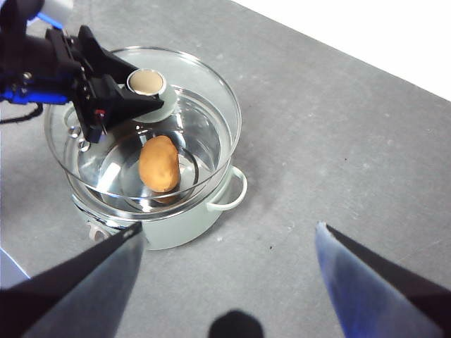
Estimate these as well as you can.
(1) What does the potato seen at (158, 170) measure lengthwise (cm)?
Solution: Approximately 8.9 centimetres
(2) Estimate the potato seen at (158, 170)'s real width, not how big it looks in the image. (Unit: cm)
Solution: Approximately 6.0 centimetres
(3) I want to know how far the potato seen at (158, 170) is from the camera. (Unit: cm)
Solution: Approximately 47.4 centimetres
